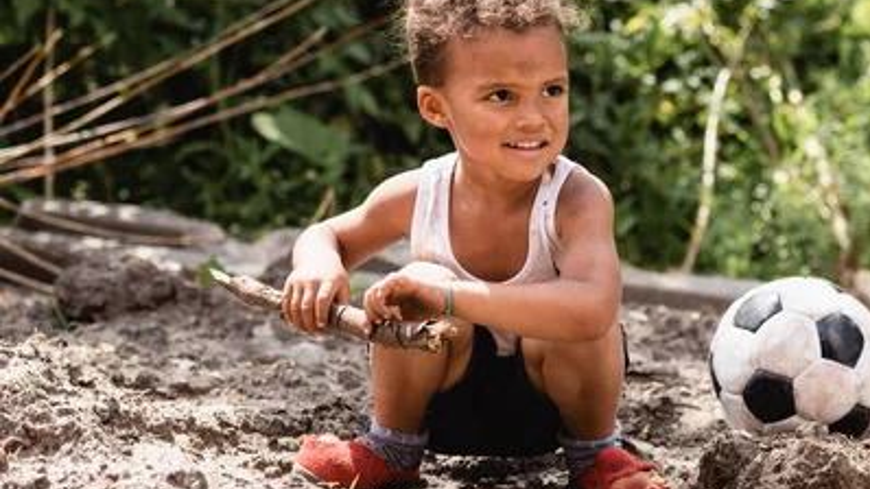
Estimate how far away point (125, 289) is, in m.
4.234
